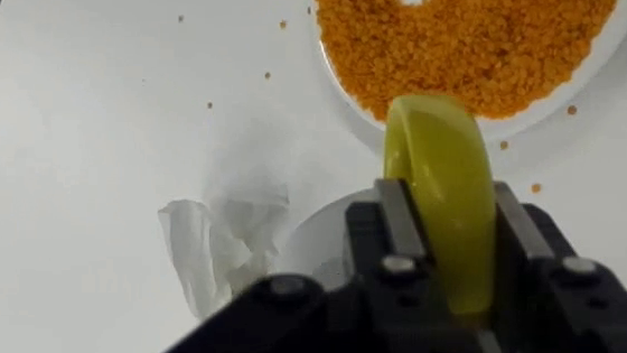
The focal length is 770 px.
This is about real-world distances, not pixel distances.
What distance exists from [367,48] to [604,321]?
1.039 feet

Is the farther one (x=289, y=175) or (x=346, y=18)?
(x=289, y=175)

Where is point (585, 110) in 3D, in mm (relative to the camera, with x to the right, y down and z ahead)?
(126, -31, 359)

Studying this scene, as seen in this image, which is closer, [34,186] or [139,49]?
[139,49]

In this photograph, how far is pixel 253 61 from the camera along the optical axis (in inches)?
19.46

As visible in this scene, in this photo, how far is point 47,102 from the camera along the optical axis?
64.6 centimetres

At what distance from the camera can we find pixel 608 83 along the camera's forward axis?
0.352 m

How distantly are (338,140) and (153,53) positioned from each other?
18.9 centimetres

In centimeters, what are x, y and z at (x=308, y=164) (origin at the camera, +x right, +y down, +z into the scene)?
(-0.3, -0.8, 46.0)

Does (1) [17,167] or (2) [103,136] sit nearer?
(2) [103,136]

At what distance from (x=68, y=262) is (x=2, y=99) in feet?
0.609

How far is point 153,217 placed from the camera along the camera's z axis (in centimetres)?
54.7

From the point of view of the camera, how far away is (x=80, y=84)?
2.021 ft

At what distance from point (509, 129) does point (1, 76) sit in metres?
0.508

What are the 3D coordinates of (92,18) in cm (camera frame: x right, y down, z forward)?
(-18.0, -12.9, 61.1)

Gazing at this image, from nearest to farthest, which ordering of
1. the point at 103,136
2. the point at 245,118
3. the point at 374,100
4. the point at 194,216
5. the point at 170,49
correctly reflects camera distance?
the point at 374,100 < the point at 194,216 < the point at 245,118 < the point at 170,49 < the point at 103,136

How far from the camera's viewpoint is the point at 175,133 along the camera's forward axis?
53.9cm

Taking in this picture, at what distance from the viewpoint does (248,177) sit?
490 millimetres

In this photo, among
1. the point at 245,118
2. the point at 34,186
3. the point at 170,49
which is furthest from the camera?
the point at 34,186

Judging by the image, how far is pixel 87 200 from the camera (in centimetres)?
59.8

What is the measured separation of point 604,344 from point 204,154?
1.417 feet

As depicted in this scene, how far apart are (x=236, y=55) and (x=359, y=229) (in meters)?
0.375

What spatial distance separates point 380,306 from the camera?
114 millimetres
